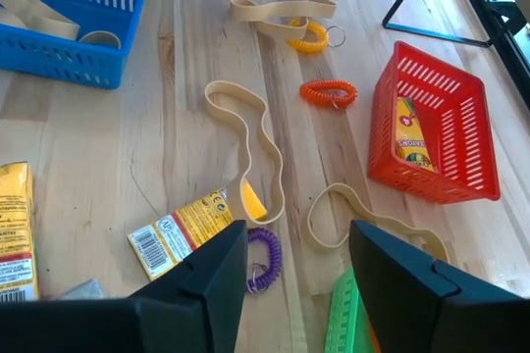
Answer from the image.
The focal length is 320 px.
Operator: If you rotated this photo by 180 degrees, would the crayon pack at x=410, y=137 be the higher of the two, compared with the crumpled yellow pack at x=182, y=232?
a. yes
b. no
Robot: b.
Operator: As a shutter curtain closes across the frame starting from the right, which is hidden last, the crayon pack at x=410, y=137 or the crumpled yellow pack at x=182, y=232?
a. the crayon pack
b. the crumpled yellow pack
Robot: b.
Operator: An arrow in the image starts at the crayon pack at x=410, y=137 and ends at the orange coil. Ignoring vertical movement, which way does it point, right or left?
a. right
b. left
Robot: b.
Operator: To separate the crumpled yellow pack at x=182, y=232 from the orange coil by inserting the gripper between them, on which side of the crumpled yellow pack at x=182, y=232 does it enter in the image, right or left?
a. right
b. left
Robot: a.
